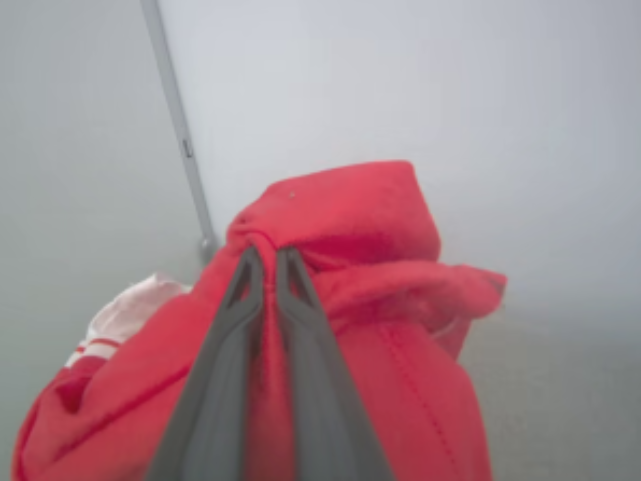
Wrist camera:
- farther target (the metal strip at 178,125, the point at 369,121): The metal strip at 178,125.
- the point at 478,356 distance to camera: 37.7 cm.
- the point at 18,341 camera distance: 40.3 cm.
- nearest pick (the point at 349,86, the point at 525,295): The point at 349,86.
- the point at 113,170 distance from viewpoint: 48.4 cm.
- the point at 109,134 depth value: 46.5 cm.
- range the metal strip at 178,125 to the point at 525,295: 65.8 cm.
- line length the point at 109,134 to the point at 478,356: 57.0 cm.
